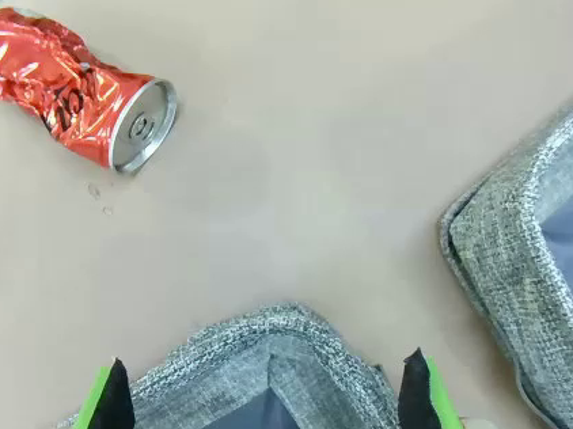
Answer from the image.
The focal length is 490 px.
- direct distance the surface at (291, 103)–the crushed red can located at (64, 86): 11.5 centimeters
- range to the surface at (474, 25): 25.7 centimeters
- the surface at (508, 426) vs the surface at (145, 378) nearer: the surface at (145, 378)
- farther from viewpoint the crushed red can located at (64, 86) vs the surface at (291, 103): the surface at (291, 103)
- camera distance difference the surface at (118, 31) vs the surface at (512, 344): 7.7 centimeters
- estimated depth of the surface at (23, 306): 24.4 centimeters
